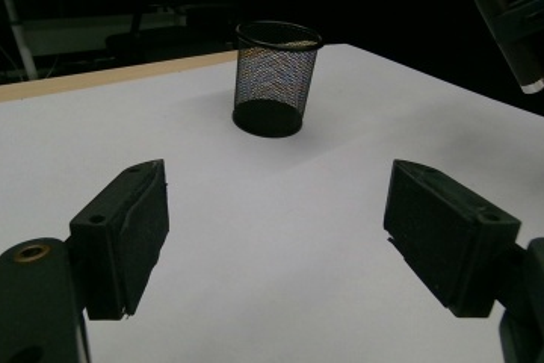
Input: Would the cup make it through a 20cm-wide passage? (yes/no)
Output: Yes
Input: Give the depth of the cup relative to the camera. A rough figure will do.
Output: Roughly 32cm from the viewpoint.
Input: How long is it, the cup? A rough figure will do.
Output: It comes to about 13cm.
